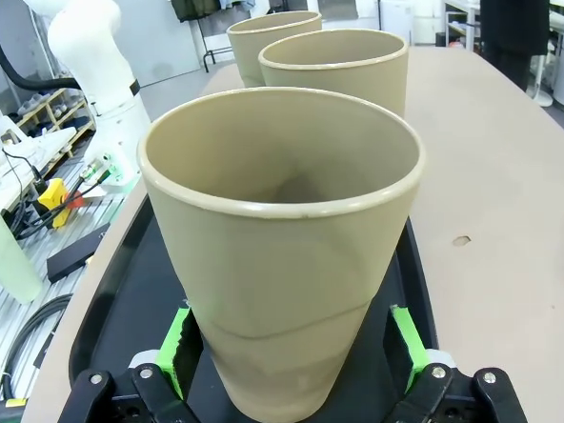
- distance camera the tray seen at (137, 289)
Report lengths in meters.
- The tray seen at (137, 289) sits about 0.277 meters away.
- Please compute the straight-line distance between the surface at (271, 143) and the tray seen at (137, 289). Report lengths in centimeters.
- About 21.6 centimeters, straight-line.
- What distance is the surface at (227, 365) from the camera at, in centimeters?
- Maybe 12.4 centimeters.
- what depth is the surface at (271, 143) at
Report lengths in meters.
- Depth: 0.123 meters.
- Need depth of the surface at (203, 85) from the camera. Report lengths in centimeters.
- The depth is 342.7 centimeters.
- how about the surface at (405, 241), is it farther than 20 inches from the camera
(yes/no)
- no
